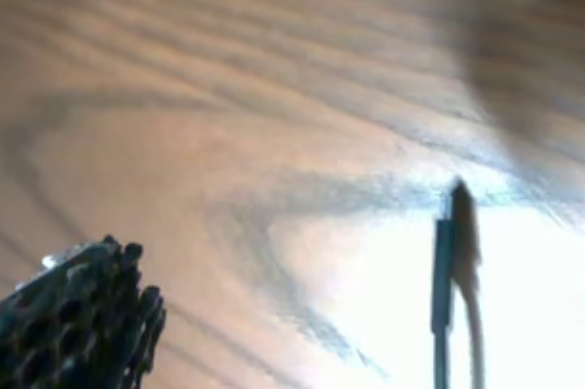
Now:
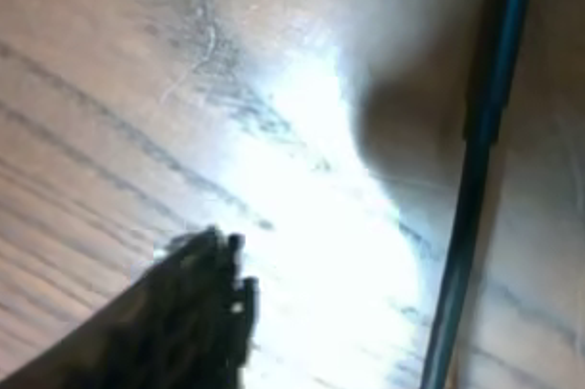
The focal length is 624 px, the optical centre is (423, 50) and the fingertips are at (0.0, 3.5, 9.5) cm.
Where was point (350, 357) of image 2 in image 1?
out of view
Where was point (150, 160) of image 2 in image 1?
[252, 368]
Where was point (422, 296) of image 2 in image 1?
out of view
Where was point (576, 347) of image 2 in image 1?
out of view
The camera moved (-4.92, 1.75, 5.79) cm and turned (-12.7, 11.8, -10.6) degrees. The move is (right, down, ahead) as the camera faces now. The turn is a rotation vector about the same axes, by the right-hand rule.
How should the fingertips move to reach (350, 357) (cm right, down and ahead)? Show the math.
Match in image 1: out of view, so can't triangulate
Depth by eye ~ 13.9 cm
Right of the camera = (x - centre x) * depth / focal length = (350 - 423) * 13.9 / 624 = -1.6 cm
Down from the camera = (y - centre y) * depth / focal length = (357 - 50) * 13.9 / 624 = 6.8 cm
Offset = (right, down, depth) - fingertips = (-1.6, 6.8, 13.9) - (0.0, 3.5, 9.5) = (-1.6, 3.3, 4.4) cm
If I closed now, would that point be between the fingertips? no
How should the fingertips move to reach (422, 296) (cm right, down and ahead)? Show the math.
Match in image 1: out of view, so can't triangulate
Depth by eye ~ 13.4 cm
Right of the camera = (x - centre x) * depth / focal length = (422 - 423) * 13.4 / 624 = 0.0 cm
Down from the camera = (y - centre y) * depth / focal length = (296 - 50) * 13.4 / 624 = 5.3 cm
Offset = (right, down, depth) - fingertips = (0.0, 5.3, 13.4) - (0.0, 3.5, 9.5) = (0.0, 1.8, 3.9) cm
If I closed now, would that point be between the fingertips? no
